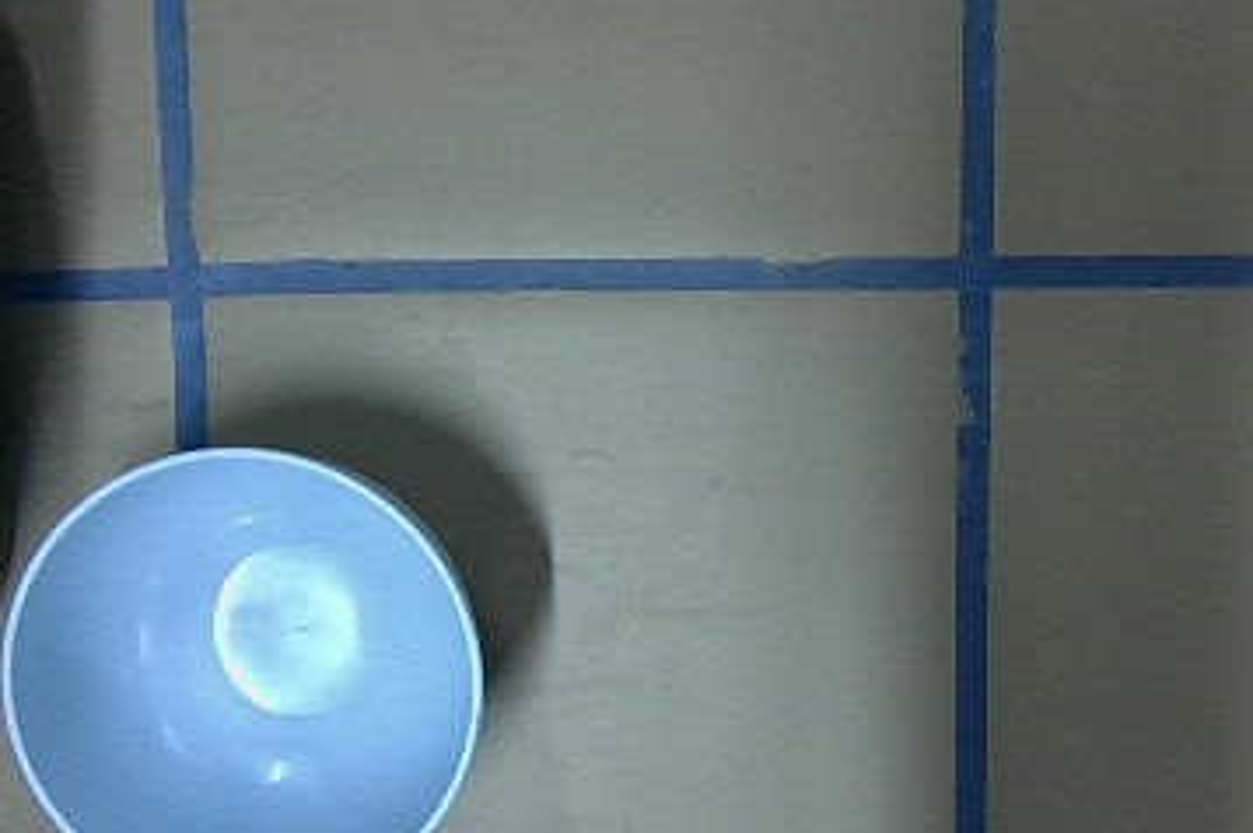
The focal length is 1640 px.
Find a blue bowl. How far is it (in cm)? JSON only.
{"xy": [243, 645], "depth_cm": 51.1}
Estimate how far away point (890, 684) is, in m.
0.52
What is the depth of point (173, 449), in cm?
51.2
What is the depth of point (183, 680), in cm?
50.8
